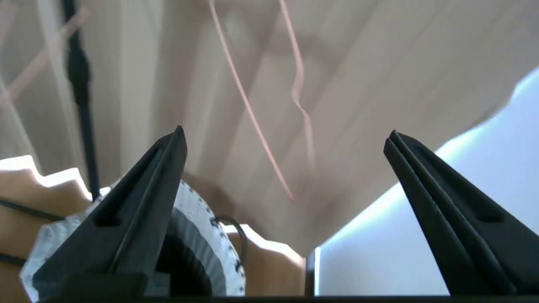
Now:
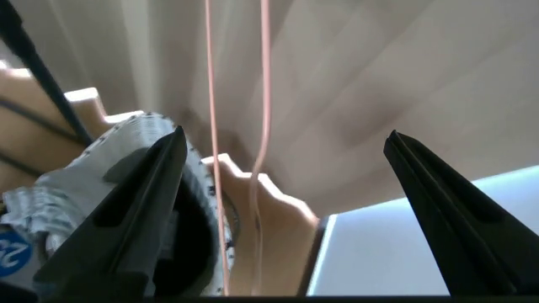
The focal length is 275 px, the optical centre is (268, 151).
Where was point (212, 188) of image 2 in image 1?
[214, 219]
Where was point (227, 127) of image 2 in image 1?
[212, 179]
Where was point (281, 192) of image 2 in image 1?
[264, 239]
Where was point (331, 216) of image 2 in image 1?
[315, 251]
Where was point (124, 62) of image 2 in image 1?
[117, 133]
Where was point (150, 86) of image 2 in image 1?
[139, 152]
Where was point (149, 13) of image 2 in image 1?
[150, 84]
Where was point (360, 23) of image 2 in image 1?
[309, 68]
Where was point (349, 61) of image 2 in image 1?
[306, 97]
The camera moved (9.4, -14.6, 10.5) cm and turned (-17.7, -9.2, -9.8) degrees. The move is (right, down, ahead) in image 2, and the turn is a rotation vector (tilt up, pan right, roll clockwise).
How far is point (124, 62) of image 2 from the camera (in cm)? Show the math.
In image 1: (117, 133)
Lens distortion: small
Without the rotation = (117, 133) rotated by (17.7, 9.2, 9.8) degrees = (173, 25)
Parallax in x = 173 − 124 = 49 px
Pixels from centre = 173 − 268 = -95 px
Depth = (focal length × move right − pixels from centre × move ahead) ÷ parallax = (275 × 9.4 − (-95) × 10.5) ÷ 49 = (2585 − (-997.5)) ÷ 49 = 3582.5 ÷ 49 = 73.1 cm
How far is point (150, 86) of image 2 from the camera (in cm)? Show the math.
In image 1: (139, 152)
Lens distortion: small
Without the rotation = (139, 152) rotated by (17.7, 9.2, 9.8) degrees = (193, 48)
Parallax in x = 193 − 150 = 43 px
Pixels from centre = 193 − 268 = -75 px
Depth = (focal length × move right − pixels from centre × move ahead) ÷ parallax = (275 × 9.4 − (-75) × 10.5) ÷ 43 = (2585 − (-787.5)) ÷ 43 = 3372.5 ÷ 43 = 78.4 cm
